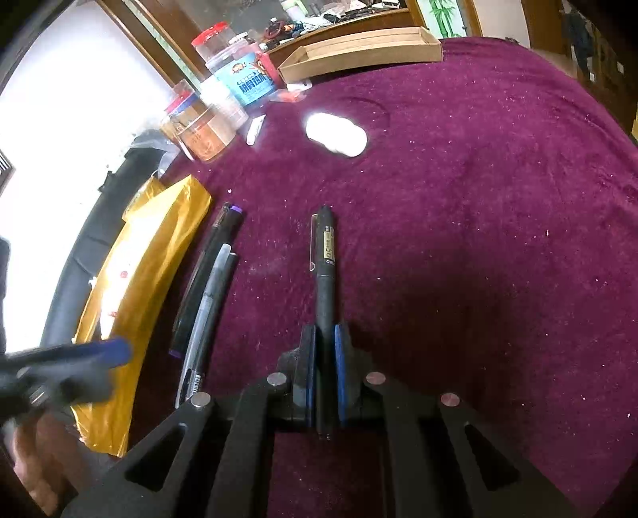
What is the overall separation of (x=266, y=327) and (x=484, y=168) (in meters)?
0.190

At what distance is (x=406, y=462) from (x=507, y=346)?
8.2 centimetres

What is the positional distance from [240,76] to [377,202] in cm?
42.7

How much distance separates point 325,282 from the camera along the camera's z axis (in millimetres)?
139

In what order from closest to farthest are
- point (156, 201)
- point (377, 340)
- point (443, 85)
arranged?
point (377, 340) → point (443, 85) → point (156, 201)

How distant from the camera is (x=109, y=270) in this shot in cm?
30.1

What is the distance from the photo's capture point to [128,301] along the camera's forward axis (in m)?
0.166

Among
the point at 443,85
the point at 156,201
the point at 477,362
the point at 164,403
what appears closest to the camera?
the point at 477,362

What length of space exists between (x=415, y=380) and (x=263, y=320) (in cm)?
10.1

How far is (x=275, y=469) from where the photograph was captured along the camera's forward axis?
0.331 feet

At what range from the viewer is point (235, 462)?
4.3 centimetres

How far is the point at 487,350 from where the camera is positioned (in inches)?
3.60

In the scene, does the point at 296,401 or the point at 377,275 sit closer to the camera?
the point at 296,401

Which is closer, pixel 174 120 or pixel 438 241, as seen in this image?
pixel 438 241

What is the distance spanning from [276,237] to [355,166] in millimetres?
89

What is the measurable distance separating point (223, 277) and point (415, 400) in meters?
0.162

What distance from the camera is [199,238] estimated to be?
24.4 cm

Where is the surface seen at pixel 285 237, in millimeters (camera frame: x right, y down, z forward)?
(-27, -24, 186)

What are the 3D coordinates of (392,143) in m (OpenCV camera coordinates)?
(0.064, -0.112, 0.192)

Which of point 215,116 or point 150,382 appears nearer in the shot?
point 150,382

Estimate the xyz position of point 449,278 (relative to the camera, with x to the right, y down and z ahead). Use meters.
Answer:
(0.068, 0.005, 0.117)

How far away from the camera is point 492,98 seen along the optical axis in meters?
0.172

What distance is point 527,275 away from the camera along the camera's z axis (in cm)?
9.6
